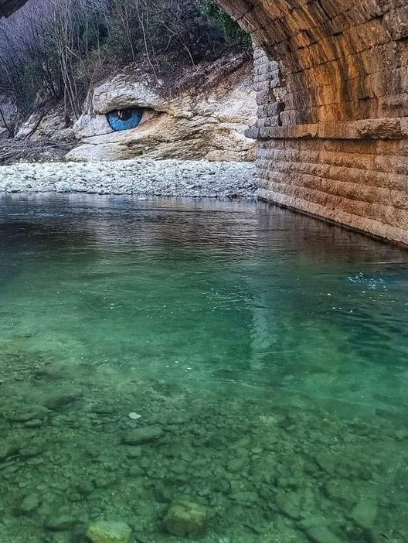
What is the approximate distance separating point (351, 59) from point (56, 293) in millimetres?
5251

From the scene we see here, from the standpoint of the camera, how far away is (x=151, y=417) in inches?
121

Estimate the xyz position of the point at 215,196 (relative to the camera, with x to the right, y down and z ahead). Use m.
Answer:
(0.28, -1.74, 14.34)

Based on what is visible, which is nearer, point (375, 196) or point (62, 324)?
point (62, 324)

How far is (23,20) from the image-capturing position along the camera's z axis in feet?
102

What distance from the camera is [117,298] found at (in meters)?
5.32

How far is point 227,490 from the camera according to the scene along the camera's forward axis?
8.12ft

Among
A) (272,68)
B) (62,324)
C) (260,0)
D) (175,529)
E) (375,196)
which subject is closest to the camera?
(175,529)

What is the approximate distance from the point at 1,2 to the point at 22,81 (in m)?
24.4

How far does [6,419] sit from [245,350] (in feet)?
5.28

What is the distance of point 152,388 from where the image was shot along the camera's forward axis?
342 centimetres

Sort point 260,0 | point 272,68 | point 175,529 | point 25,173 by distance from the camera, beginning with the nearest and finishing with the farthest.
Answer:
point 175,529
point 260,0
point 272,68
point 25,173

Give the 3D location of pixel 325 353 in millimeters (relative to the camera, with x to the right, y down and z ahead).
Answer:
(762, 509, 4003)

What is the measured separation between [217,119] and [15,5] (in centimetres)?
1154

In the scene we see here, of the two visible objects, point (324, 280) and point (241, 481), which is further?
point (324, 280)

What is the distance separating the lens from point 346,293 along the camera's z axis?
547 cm

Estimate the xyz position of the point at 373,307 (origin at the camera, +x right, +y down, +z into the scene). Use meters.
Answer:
(1.35, 0.28, 5.04)

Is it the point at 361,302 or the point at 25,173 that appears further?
the point at 25,173

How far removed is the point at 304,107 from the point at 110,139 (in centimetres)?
1290

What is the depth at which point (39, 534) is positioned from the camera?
86.8 inches

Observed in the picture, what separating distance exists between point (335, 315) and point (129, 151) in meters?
17.9

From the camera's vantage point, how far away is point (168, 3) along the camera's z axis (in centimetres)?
2348

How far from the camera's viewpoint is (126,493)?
8.02ft
